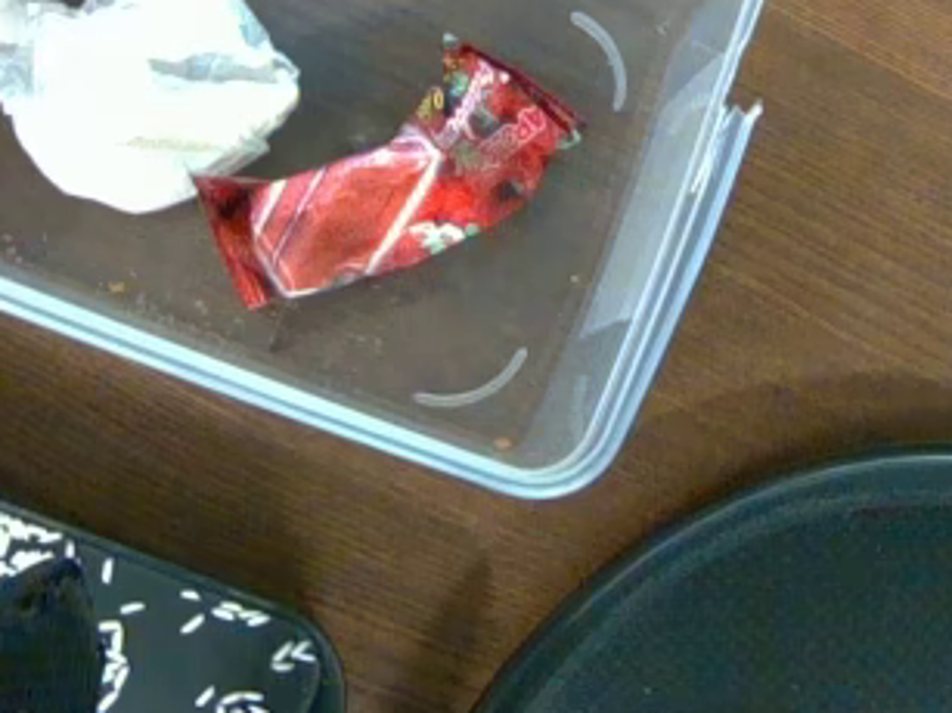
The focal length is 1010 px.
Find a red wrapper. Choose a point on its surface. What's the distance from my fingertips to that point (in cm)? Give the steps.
Where the fingertips would meet: pixel (587, 610), depth: about 9.5 cm
Red wrapper: pixel (389, 187), depth: about 29.0 cm
Ahead = object depth - fingertip depth = 29.0 - 9.5 = 19.5 cm
Right of the fingertips: about -5.9 cm
Down from the fingertips: about -5.3 cm
Total distance = sqrt(ahead^2 + right^2 + down^2) = sqrt(19.5^2 + (-5.9)^2 + (-5.3)^2) = 21.1 cm
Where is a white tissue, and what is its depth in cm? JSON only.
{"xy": [122, 79], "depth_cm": 29.0}
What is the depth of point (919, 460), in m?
0.34
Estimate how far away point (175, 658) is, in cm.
28.6
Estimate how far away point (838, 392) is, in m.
0.35
